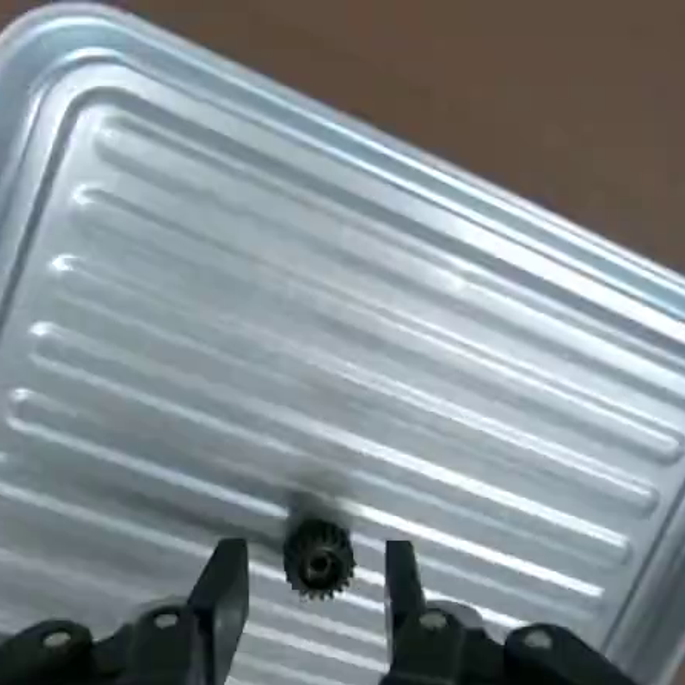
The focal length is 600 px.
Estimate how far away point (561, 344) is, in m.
0.185
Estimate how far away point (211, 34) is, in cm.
15.9
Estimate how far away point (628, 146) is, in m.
0.178
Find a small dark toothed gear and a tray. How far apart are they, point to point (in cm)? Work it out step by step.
Small dark toothed gear: at (318, 553), depth ≈ 17.7 cm
Tray: at (205, 306), depth ≈ 16.9 cm
Difference across the image ≈ 7.9 cm
Depth difference = 17.7 − 16.9 = 0.8 cm
Straight-line distance = √(difference across the image² + depth difference²) = √(7.9² + 0.8²) = 7.9 cm
